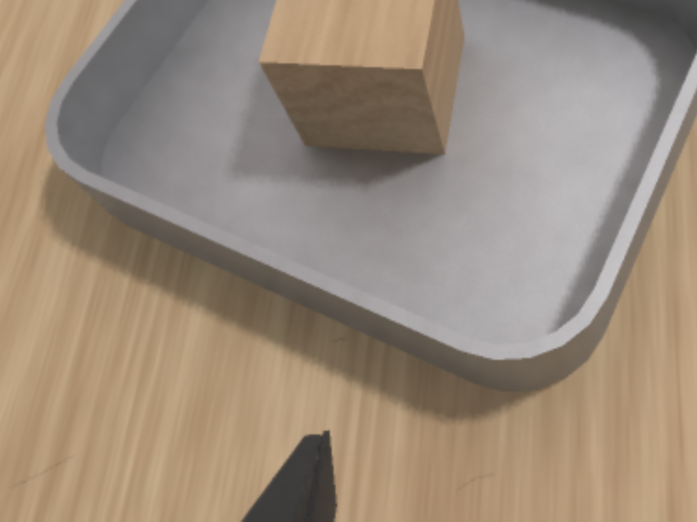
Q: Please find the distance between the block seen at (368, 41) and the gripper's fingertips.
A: 99 millimeters
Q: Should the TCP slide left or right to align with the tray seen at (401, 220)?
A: left
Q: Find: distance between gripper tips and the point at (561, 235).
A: 79 millimeters
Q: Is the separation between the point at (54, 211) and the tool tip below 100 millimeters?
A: no
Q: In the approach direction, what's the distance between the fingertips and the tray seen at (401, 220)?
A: 85 millimeters
